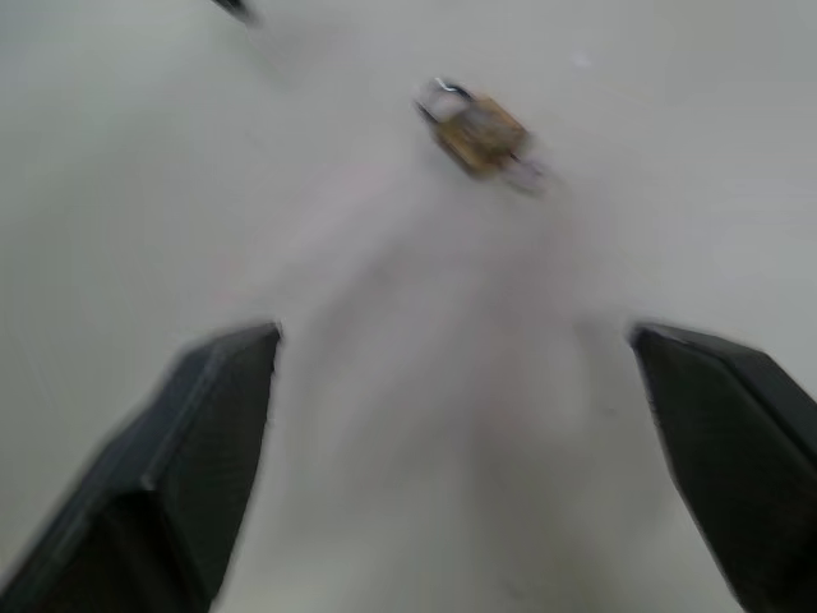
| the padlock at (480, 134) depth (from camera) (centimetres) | 15.9 |
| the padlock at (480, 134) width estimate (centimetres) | 2.3 |
